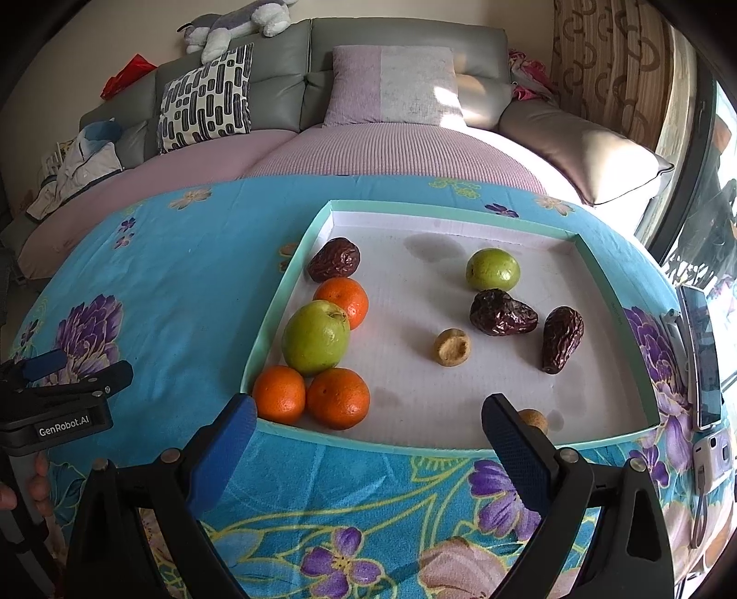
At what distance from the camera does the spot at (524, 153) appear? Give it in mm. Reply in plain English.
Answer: Somewhere near 520 mm.
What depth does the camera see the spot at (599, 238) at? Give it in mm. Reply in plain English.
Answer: Roughly 308 mm.
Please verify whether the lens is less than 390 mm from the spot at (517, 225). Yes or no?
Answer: Yes
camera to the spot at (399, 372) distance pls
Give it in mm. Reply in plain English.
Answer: Roughly 185 mm from the viewpoint.
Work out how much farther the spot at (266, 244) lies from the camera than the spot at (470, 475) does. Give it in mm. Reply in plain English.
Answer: I'd say 150 mm.
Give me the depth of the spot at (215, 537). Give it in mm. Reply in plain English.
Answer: 109 mm or so.
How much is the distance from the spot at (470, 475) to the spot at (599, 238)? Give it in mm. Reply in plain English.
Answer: Roughly 399 mm in a straight line.
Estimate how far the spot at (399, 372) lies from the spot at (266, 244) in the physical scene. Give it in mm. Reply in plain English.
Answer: Straight line: 204 mm.
